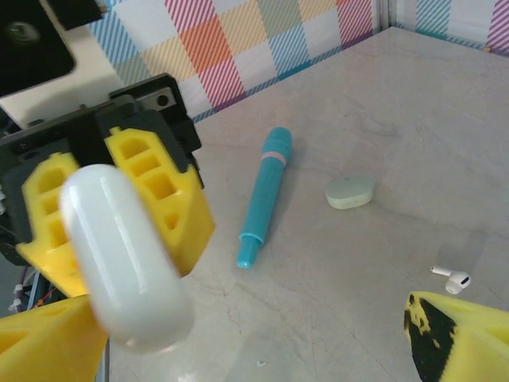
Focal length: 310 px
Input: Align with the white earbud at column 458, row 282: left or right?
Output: Right.
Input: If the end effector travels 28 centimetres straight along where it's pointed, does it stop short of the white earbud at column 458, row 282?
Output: No.
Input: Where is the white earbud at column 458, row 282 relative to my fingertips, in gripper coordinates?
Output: Right: 18.8 centimetres / down: 12.6 centimetres / forward: 15.1 centimetres.
